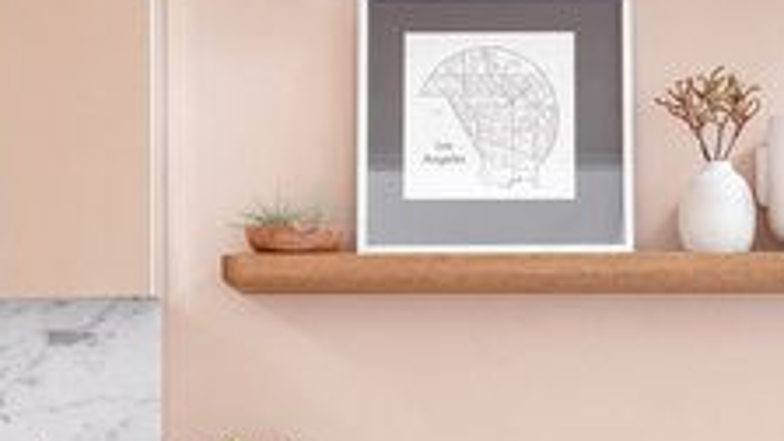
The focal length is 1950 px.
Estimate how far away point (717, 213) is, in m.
2.34
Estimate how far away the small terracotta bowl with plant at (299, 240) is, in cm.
233.8
